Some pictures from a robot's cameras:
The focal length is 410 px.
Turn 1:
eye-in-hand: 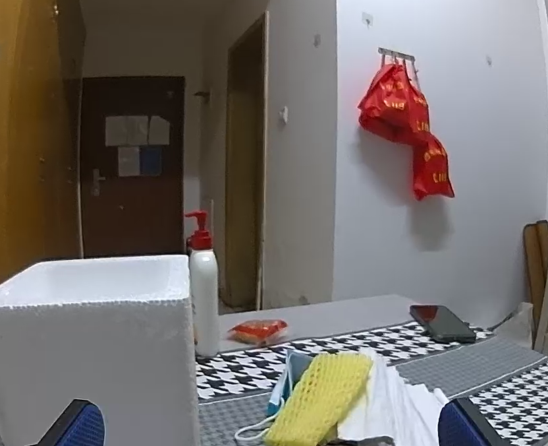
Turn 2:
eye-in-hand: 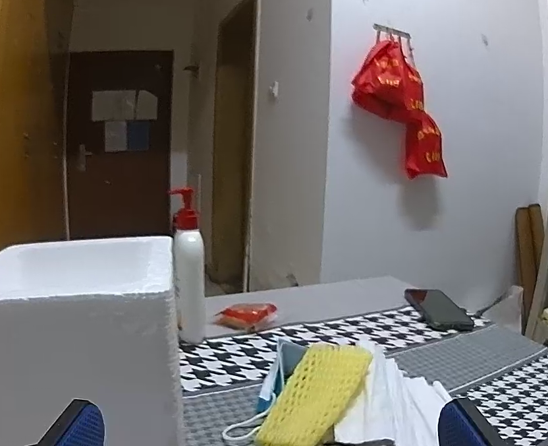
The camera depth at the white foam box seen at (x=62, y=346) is 0.21 m.
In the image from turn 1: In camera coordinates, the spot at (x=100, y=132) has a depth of 3.65 m.
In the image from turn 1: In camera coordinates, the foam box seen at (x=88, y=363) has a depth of 0.25 m.
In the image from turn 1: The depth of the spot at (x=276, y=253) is 2.21 m.
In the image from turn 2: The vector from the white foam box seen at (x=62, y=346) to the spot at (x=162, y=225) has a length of 3.89 m.
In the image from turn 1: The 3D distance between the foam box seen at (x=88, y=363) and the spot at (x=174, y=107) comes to 3.95 m.
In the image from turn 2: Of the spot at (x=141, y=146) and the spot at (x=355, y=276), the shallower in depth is the spot at (x=355, y=276).
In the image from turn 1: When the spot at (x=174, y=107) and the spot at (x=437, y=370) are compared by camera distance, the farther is the spot at (x=174, y=107).
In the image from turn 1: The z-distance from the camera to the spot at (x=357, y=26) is 1.58 m.
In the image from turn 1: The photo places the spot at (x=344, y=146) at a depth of 1.61 m.
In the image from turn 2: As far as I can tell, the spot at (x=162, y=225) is 3.98 m from the camera.
